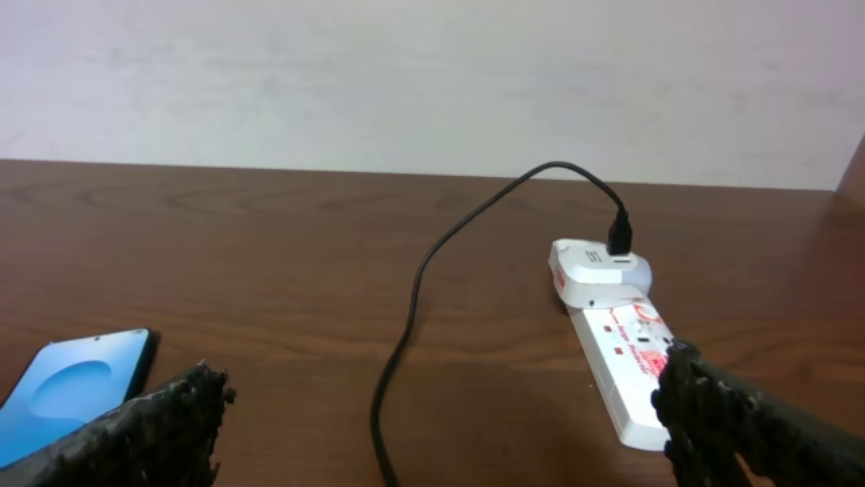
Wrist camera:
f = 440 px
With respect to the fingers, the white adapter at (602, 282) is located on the right.
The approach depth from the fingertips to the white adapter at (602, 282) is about 21.0 centimetres.
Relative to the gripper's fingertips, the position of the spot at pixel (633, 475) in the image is lower.
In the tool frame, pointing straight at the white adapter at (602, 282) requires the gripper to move down.
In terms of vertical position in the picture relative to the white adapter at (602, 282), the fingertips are further down.
